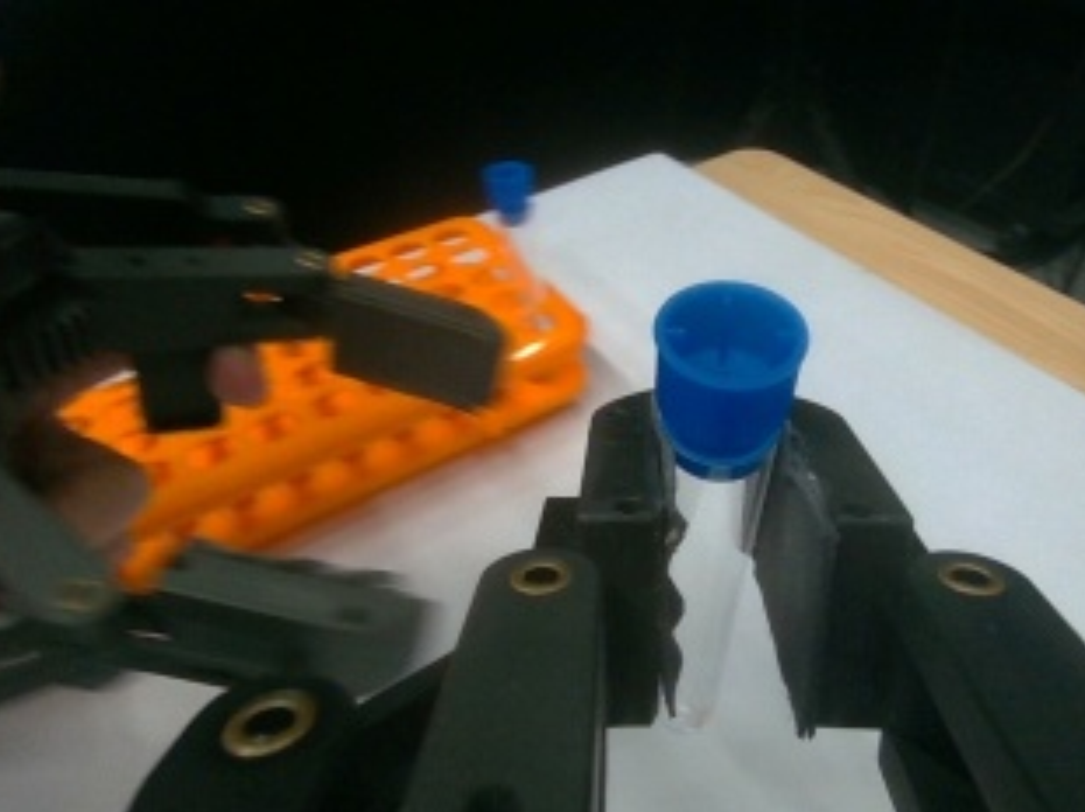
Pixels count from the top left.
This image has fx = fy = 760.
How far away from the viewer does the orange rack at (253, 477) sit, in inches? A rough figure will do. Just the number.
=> 11
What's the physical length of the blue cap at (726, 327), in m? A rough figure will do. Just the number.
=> 0.02
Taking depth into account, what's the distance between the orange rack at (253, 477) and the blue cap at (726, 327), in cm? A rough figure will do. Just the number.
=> 25
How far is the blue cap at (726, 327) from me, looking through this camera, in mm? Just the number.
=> 73
